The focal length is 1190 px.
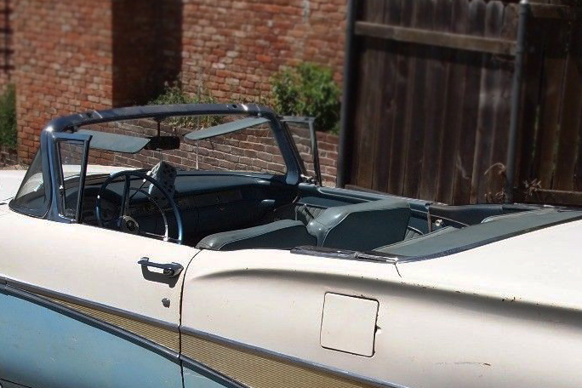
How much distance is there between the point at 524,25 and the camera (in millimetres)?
8838

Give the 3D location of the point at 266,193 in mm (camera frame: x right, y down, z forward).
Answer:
(-119, 0, 5981)

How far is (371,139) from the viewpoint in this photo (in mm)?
10060

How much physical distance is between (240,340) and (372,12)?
237 inches

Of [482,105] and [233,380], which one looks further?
[482,105]

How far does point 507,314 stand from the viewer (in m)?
3.73

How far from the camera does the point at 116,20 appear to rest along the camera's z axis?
13.1m

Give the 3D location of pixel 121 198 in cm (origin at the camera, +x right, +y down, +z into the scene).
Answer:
(-76, 2, 538)

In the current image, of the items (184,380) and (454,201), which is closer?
(184,380)

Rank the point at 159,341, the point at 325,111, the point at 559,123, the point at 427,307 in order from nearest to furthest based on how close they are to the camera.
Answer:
the point at 427,307, the point at 159,341, the point at 559,123, the point at 325,111

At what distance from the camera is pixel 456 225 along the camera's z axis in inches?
208

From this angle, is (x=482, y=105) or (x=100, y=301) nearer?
(x=100, y=301)

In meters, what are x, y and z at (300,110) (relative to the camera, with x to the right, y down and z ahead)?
(0.10, -0.81, 11.68)

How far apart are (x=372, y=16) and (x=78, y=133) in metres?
5.03

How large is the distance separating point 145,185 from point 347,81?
4.86 meters

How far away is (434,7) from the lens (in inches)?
373

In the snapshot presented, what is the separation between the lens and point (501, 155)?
29.9 feet

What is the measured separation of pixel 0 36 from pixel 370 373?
41.3 feet

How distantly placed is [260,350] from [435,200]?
5.56 meters

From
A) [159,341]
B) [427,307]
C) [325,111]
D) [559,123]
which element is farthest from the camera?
[325,111]

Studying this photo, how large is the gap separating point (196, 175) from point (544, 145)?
4.04m

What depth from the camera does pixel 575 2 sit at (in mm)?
8865

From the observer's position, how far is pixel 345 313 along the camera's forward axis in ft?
13.5
